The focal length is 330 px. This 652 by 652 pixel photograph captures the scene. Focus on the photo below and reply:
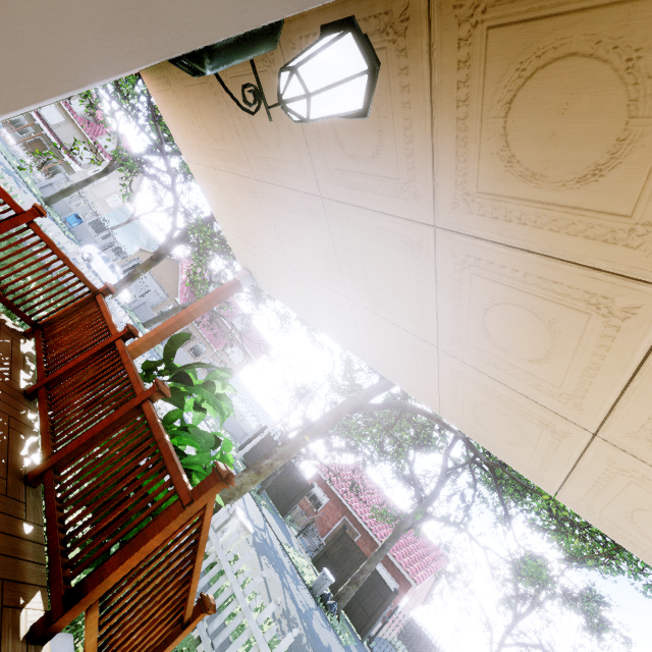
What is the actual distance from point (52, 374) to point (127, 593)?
2216 millimetres

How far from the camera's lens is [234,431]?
2777 centimetres

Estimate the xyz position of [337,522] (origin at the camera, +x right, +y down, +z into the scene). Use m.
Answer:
(0.86, 14.39, 23.92)

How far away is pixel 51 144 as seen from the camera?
1277 inches

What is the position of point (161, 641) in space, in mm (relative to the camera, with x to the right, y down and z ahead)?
(-1199, 2297, 2375)

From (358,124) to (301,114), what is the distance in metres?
0.87

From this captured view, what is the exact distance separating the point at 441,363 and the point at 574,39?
193 cm

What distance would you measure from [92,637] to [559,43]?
3.46 m

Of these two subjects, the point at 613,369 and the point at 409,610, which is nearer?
the point at 613,369

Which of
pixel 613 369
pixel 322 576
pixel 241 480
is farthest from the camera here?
pixel 322 576

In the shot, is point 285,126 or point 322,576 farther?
point 322,576

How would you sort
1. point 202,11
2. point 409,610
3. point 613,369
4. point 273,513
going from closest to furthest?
point 202,11 → point 613,369 → point 273,513 → point 409,610

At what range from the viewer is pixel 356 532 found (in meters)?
23.2

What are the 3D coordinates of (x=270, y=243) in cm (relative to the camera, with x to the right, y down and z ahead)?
(-65, -96, 380)

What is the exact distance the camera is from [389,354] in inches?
123

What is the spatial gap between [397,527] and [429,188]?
1783 cm

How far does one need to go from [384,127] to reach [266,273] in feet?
10.6

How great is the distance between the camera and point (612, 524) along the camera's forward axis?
6.86 ft

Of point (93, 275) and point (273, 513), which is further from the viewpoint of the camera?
point (93, 275)

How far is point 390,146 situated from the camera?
1.65 meters

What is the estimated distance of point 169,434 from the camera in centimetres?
347

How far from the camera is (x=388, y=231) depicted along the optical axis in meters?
2.06

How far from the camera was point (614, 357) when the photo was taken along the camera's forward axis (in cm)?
141
